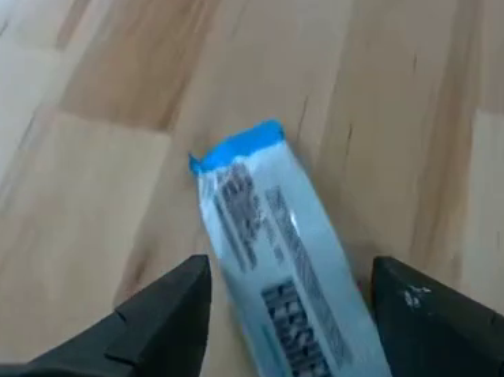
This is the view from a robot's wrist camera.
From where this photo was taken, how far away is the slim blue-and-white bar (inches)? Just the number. 4.1
